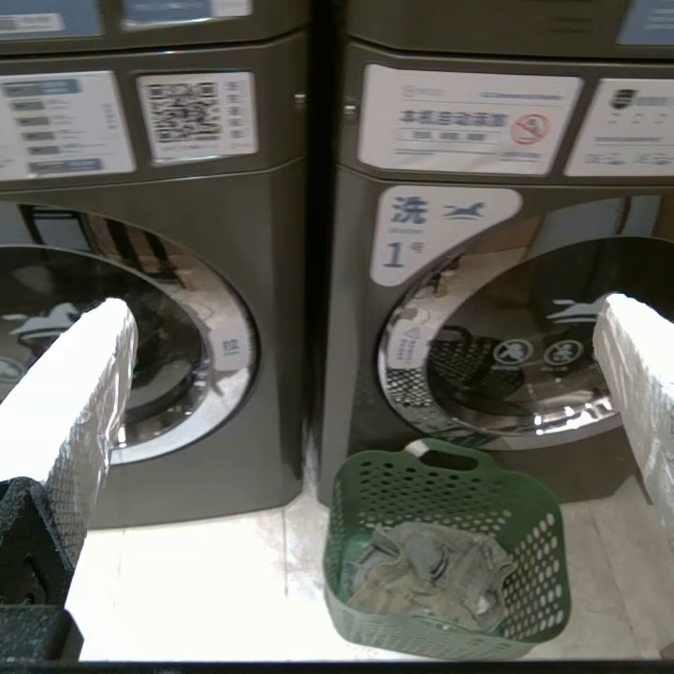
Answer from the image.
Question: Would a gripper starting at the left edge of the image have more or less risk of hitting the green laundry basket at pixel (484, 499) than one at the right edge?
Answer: less

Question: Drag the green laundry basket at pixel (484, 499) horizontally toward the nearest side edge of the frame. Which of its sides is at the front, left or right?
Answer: right

